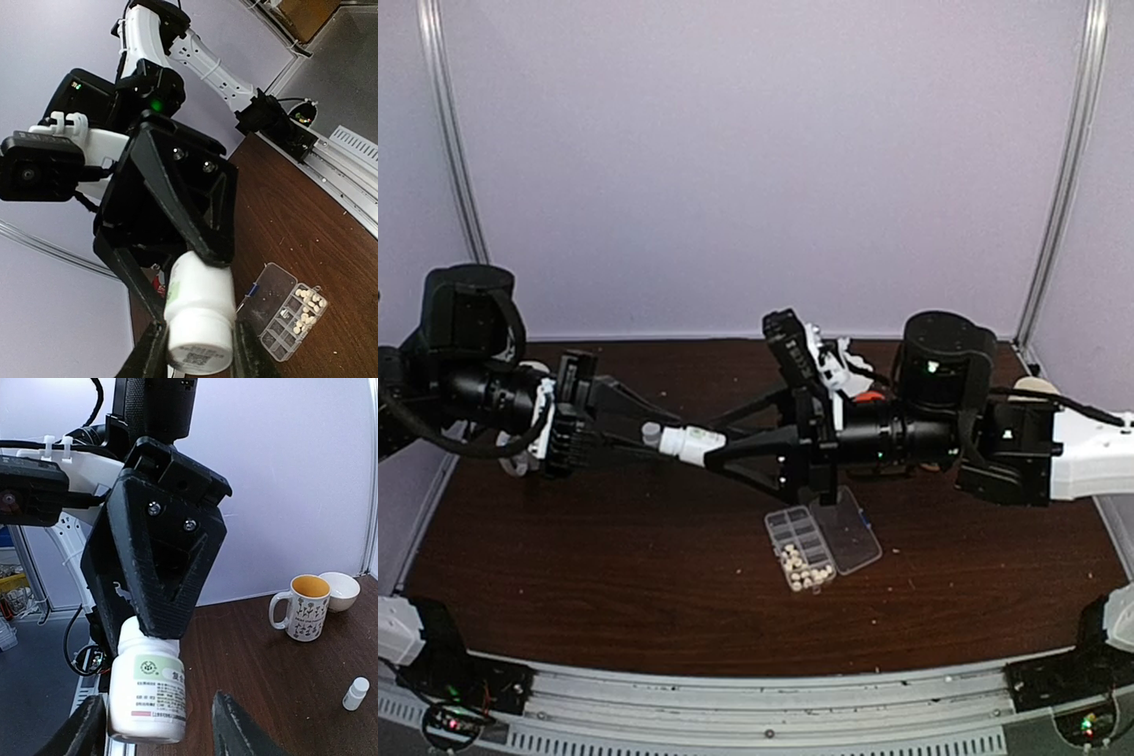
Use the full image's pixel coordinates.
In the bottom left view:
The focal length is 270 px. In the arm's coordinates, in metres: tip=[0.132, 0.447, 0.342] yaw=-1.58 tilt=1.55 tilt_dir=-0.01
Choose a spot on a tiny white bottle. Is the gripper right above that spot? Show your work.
Tiny white bottle: pixel (355, 693)
Going straight down, the gripper lands at: (158, 708)
Error right in the picture ≈ 0.285 m
Error up in the picture ≈ 0.135 m
Picture right, in the arm's axes = (cos(yaw), sin(yaw)) = (cos(-1.58), sin(-1.58)) = (-0.009, -1.000)
Picture up, in the arm's axes = (-sin(yaw), cos(yaw)) = (1.000, -0.009)
Move = error right × picture right + error up × picture up = 0.285 × (-0.009, -1.000) + 0.135 × (1.000, -0.009) = (0.132, -0.286) m
Goal = tip + move = (0.132, 0.447) + (0.132, -0.286) = (0.264, 0.161) m
Distance to move = √(0.132² + (-0.286)²) = 0.315 m
Lined up (within 0.02 m)? 0.315 ≥ 0.02, so no
